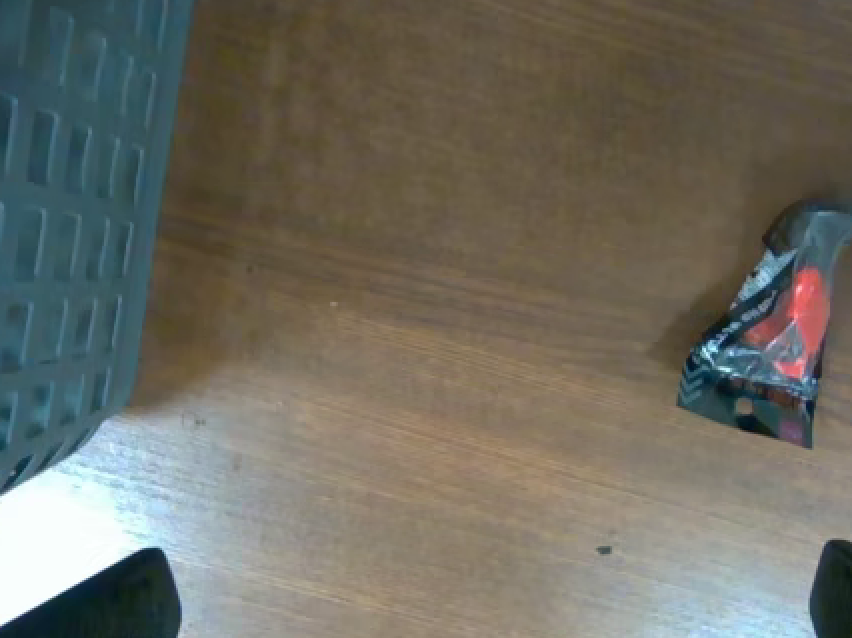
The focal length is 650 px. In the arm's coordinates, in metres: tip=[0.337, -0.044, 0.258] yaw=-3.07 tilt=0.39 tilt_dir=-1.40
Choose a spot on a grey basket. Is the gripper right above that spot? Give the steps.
Grey basket: at (21, 79)
Where the gripper would land: (518, 381)
Error right in the image ≈ -0.174 m
Error up in the image ≈ 0.120 m
Image right, in the arm's axes = (cos(yaw), sin(yaw)) = (cos(-3.07), sin(-3.07)) = (-0.997, -0.072)
Image up, in the arm's axes = (-sin(yaw), cos(yaw)) = (0.072, -0.997)
Move = error right × image right + error up × image up = -0.174 × (-0.997, -0.072) + 0.120 × (0.072, -0.997) = (0.182, -0.107) m
Goal = tip + move = (0.337, -0.044) + (0.182, -0.107) = (0.519, -0.151) m
Distance to move = √(0.182² + (-0.107)²) = 0.211 m
Lined up (within 0.02 m)? 0.211 ≥ 0.02, so no
